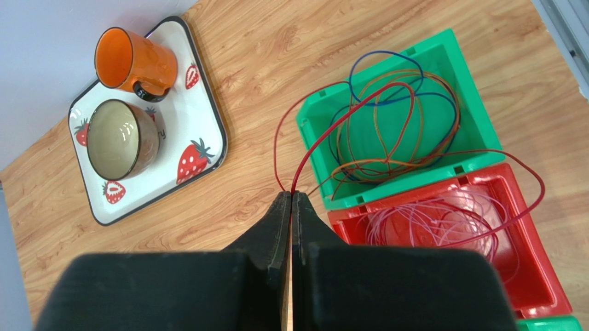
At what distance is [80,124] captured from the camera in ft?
1.955

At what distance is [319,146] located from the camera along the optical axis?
0.339 metres

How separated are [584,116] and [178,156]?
1.664 feet

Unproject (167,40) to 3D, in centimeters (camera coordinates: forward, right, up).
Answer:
(48.9, -20.5, 20.6)

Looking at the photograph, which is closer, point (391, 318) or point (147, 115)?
point (391, 318)

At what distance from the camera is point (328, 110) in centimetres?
34.3

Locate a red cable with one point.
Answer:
(316, 144)

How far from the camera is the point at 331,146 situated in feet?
1.194

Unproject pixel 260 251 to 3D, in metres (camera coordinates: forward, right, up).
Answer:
(0.076, -0.008, -0.022)

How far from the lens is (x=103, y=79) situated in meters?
0.440

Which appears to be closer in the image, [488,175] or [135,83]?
[488,175]

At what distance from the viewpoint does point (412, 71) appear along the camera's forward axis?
0.285 metres

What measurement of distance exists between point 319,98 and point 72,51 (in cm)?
43.8

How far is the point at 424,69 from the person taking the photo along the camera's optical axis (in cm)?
29.1

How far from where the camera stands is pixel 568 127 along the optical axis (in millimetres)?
277

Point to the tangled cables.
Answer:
(387, 148)

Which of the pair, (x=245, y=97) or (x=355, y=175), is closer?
(x=355, y=175)

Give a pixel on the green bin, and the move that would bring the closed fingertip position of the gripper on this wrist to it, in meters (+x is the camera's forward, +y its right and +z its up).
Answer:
(447, 53), offset (0.099, 0.133, 0.111)

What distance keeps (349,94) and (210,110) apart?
24.0 centimetres

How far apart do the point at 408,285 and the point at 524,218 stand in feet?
0.858
